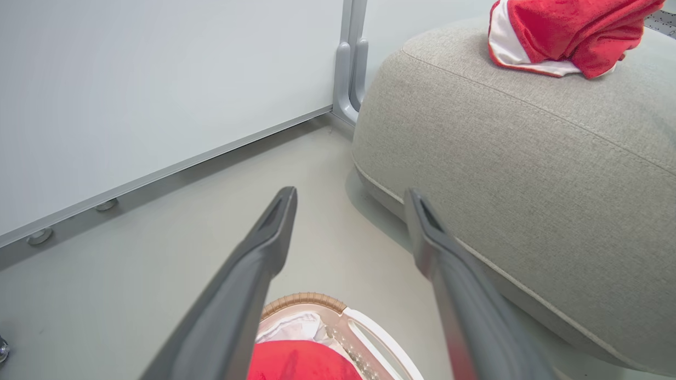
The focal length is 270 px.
### Depth of the seat located at 540,185 from the viewer?
a. 48.9 centimeters
b. 17.5 centimeters
c. 10.5 centimeters
d. 29.2 centimeters
d

### Depth of the spot at pixel 379,99 from the viewer?
a. 88.7 centimeters
b. 40.8 centimeters
c. 8.6 centimeters
d. 18.8 centimeters
b

### Depth of the spot at pixel 433,176 from the viewer?
a. 26.0 centimeters
b. 38.4 centimeters
b

### Depth of the spot at pixel 310,234 from the viewer?
a. 53.1 centimeters
b. 22.9 centimeters
c. 15.0 centimeters
d. 34.8 centimeters
a

### Depth of the spot at pixel 55,254 from the viewer?
a. 45.0 centimeters
b. 26.4 centimeters
a

